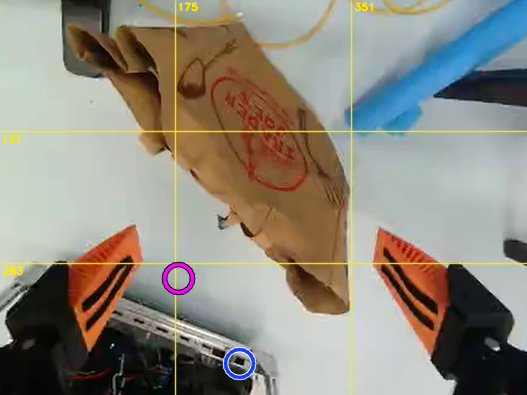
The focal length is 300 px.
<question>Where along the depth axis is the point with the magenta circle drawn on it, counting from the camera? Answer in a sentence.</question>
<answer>The point with the magenta circle drawn on it is at a depth of 65.9 cm.</answer>
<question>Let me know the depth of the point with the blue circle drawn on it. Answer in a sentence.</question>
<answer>Measured from the camera, the point with the blue circle drawn on it is 67.3 cm away.</answer>
